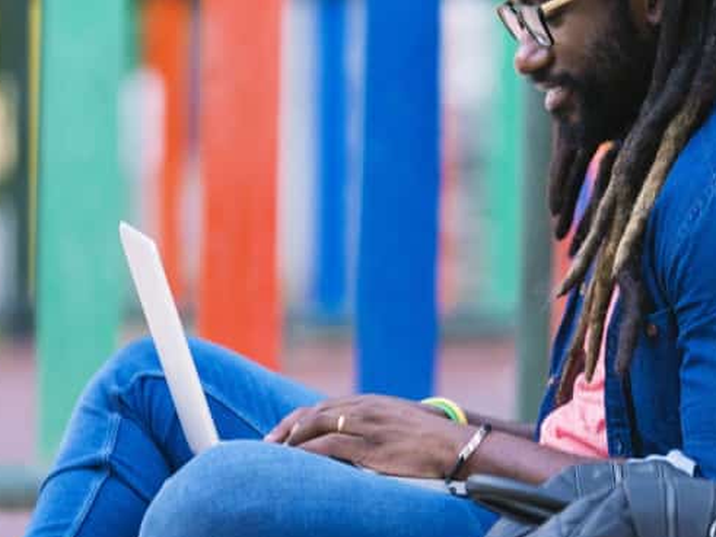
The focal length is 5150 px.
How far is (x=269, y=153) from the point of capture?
9.05 m

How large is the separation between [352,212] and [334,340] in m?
1.11

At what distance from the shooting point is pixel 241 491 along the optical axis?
528 cm

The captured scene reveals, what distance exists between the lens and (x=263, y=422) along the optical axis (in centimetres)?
631

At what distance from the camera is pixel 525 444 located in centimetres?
553

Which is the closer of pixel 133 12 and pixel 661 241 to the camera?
pixel 661 241

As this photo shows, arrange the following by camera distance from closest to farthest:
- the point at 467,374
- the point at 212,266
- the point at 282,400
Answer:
the point at 282,400, the point at 212,266, the point at 467,374

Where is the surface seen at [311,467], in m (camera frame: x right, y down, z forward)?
(-0.05, 0.21, 5.35)

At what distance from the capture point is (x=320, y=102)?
19.4 m

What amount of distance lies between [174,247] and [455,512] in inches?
569

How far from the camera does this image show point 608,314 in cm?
559

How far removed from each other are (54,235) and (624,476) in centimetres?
397

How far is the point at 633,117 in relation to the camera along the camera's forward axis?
18.9ft

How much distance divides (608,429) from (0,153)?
52.9 feet

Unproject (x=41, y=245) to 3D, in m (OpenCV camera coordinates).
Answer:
(-0.55, -0.04, 8.95)

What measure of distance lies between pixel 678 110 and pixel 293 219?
15.6 m

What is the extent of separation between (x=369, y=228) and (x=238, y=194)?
0.27 m

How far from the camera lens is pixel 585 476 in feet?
17.2

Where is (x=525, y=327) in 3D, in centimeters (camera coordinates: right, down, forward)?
(30, 10, 916)

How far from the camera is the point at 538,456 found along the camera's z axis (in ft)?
18.0

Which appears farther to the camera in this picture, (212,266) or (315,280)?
(315,280)

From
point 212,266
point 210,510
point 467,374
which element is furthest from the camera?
point 467,374
